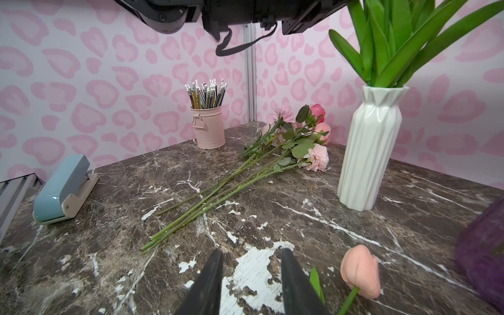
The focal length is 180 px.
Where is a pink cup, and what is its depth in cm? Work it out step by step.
Location: (207, 122)
Edge pixels: (205, 109), (210, 149)
Apparent size = √((210 - 205)² + (149 - 109)²) = 40 px
Real size ≈ 11.2 cm
Distance = focal length × real size / apparent size = 180 × 11.2 / 40 = 50.4 cm
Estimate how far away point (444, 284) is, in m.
0.198
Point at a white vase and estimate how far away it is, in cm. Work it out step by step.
Location: (377, 118)
Edge pixels: (354, 209), (384, 88)
Apparent size = √((384 - 354)² + (209 - 88)²) = 125 px
Real size ≈ 17.9 cm
Distance = focal length × real size / apparent size = 180 × 17.9 / 125 = 25.8 cm
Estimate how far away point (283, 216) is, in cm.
29.5
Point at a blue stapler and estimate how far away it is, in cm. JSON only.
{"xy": [60, 199], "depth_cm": 29.4}
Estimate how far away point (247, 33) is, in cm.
69.8
